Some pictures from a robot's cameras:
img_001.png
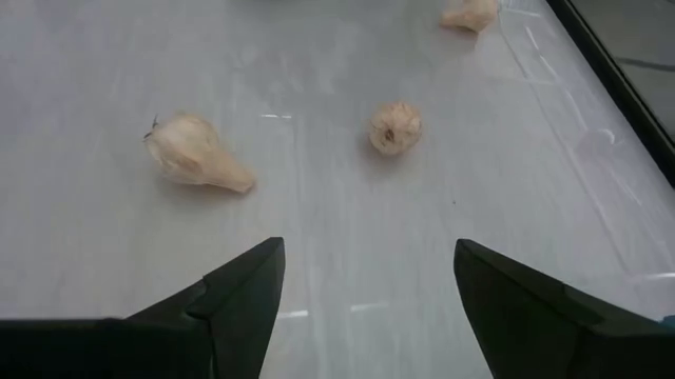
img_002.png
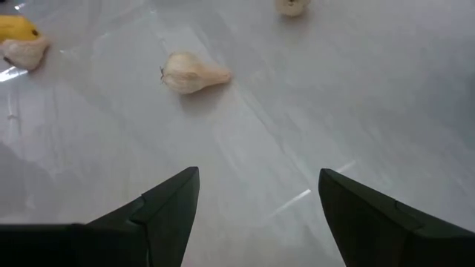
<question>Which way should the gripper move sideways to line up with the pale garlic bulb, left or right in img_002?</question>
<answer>left</answer>
